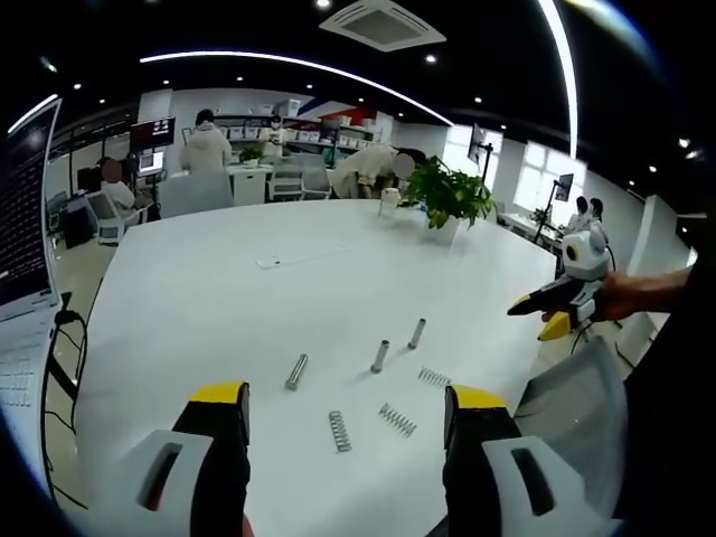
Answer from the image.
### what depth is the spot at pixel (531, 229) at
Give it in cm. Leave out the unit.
248.5

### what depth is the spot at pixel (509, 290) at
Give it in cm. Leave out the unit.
64.1

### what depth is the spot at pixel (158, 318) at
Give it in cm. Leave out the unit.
32.6

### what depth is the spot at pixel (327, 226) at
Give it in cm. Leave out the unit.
87.2

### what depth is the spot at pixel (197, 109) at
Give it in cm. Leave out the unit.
343.6

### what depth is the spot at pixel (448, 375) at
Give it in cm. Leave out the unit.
33.4

